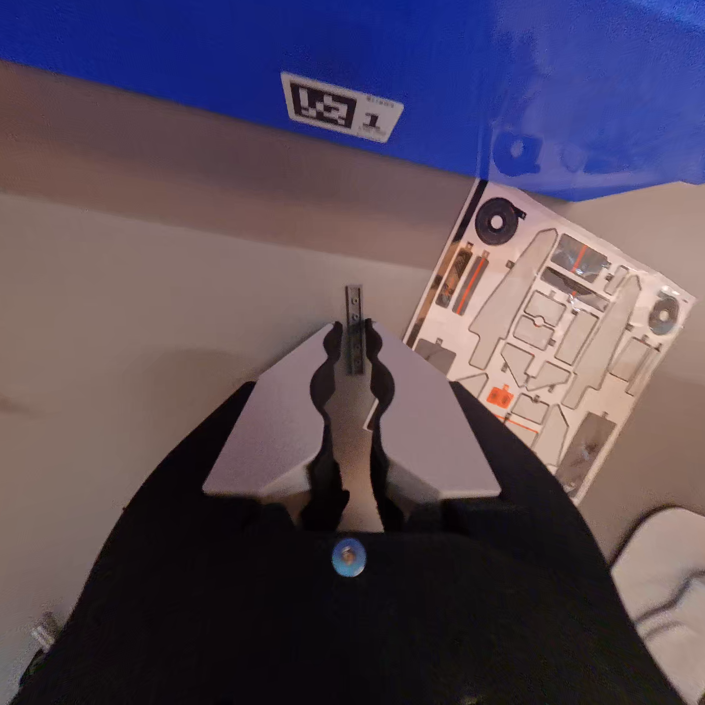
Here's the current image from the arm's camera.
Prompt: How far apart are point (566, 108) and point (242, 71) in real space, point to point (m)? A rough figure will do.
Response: Approximately 0.10m.

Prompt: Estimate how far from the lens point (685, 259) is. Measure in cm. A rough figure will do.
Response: I'd estimate 17cm.

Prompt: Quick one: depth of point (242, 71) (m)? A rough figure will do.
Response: 0.09m.

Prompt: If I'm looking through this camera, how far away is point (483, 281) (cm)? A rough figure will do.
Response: It's roughly 16cm from the lens.

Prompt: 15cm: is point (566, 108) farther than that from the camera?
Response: nope

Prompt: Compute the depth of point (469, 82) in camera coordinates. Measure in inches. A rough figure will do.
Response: About 3in from the camera.

